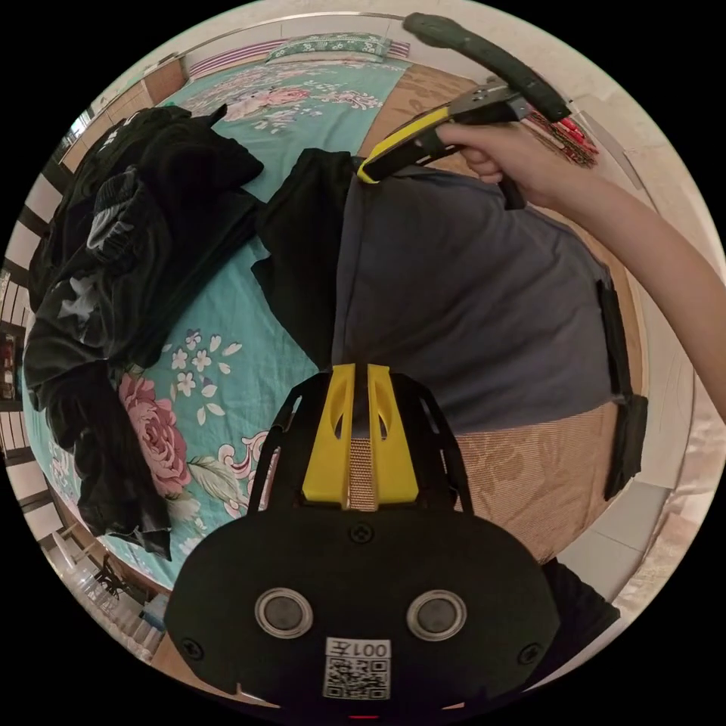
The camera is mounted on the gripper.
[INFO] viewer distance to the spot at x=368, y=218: 19.2 cm
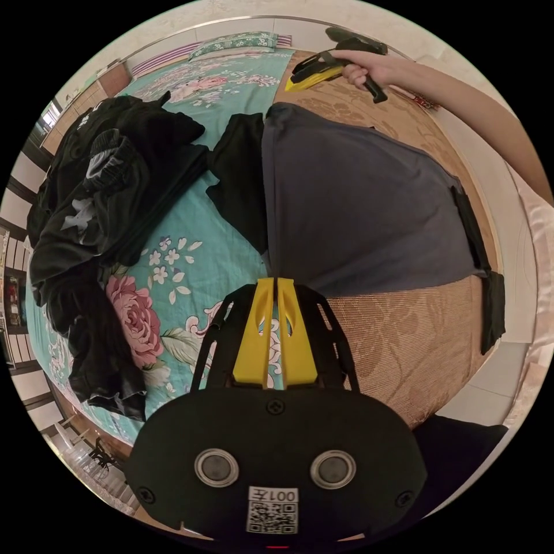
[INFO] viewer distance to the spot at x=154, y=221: 16.6 cm
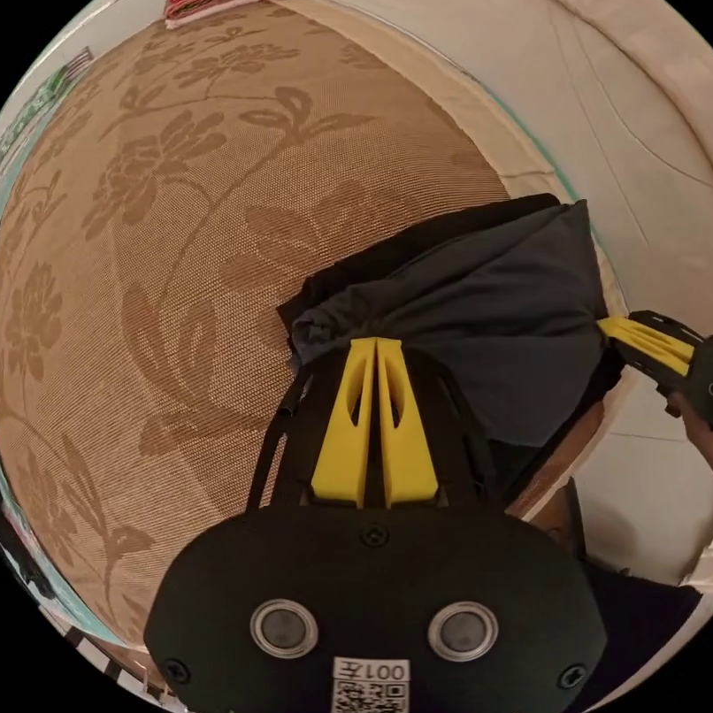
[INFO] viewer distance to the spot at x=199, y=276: 17.3 cm
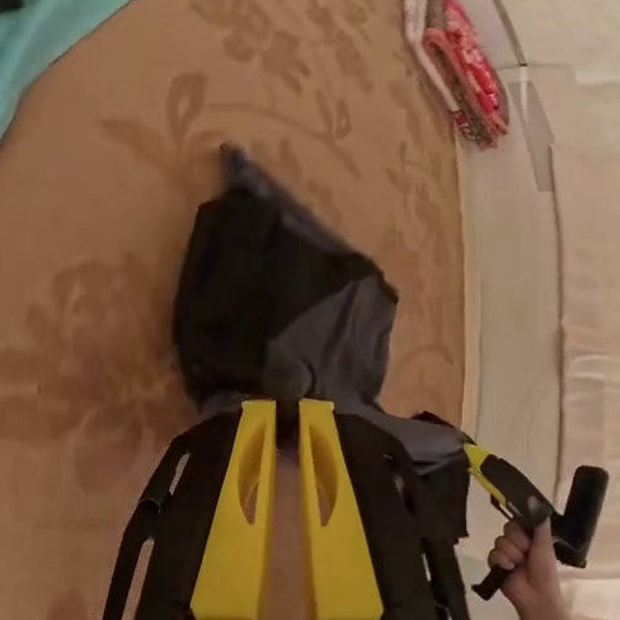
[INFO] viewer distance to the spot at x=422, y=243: 72.6 cm
